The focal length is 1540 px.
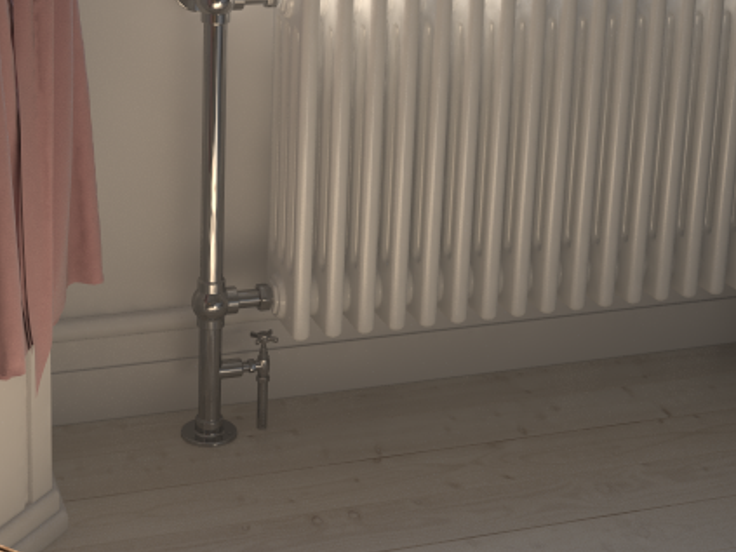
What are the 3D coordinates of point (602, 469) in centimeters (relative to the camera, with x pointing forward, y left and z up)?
(220, -32, -26)

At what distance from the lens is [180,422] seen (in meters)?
2.27

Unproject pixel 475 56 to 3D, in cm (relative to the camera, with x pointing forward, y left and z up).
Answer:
(209, -15, 30)

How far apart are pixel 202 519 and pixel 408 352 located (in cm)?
50

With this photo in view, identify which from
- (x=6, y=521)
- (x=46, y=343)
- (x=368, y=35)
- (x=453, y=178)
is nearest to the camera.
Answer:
(x=46, y=343)

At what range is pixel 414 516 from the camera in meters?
2.06

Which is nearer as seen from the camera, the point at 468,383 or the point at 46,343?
the point at 46,343

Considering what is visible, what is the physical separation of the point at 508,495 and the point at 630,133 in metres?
0.56

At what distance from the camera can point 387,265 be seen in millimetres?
2188

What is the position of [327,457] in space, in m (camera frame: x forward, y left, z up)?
(2.19, 0.06, -0.25)

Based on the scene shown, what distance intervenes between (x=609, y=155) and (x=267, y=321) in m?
0.56

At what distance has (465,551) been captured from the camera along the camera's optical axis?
199cm

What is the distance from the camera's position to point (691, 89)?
2279 mm

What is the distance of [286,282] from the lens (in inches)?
85.2

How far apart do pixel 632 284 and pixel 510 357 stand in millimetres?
253

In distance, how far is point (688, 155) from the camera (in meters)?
2.32

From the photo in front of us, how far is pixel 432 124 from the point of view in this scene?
211cm

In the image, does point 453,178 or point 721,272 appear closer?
point 453,178

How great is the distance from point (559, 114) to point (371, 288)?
0.36 m

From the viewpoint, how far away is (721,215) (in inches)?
91.7

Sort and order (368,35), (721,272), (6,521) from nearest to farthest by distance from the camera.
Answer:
1. (6,521)
2. (368,35)
3. (721,272)

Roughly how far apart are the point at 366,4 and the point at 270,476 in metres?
0.65
